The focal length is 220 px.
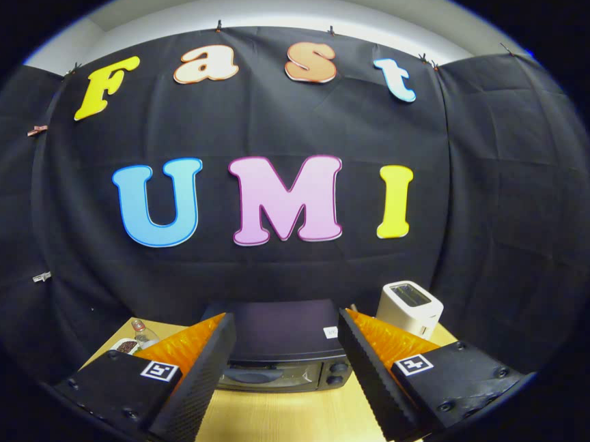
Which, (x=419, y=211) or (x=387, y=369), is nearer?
(x=387, y=369)

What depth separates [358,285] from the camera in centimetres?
78.1

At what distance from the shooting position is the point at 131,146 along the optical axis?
585 millimetres

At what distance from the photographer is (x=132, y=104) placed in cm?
55.9

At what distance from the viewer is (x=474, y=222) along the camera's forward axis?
0.736m

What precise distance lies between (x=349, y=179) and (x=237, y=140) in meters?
0.398

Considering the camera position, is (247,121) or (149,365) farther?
(247,121)

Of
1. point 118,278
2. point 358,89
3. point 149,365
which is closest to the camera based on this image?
point 149,365

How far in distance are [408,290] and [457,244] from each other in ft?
1.495

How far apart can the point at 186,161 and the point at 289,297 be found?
0.626m

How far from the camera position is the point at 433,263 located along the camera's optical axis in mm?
853

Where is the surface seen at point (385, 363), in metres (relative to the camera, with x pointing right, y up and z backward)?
(0.041, -0.073, -0.074)

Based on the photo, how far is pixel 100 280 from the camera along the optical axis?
594 millimetres

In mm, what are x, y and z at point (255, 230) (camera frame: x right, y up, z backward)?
(-123, -35, -693)

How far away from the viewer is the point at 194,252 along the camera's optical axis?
2.191 feet

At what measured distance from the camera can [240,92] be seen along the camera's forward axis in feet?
2.105

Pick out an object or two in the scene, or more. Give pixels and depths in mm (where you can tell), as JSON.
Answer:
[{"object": "wooden table", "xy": [279, 421]}, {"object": "small white dish", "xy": [125, 346], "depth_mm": 447}, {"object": "white pop-up toaster", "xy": [409, 307], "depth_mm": 493}, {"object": "dark toaster oven", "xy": [283, 342], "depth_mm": 375}]

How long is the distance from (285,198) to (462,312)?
39.11 inches
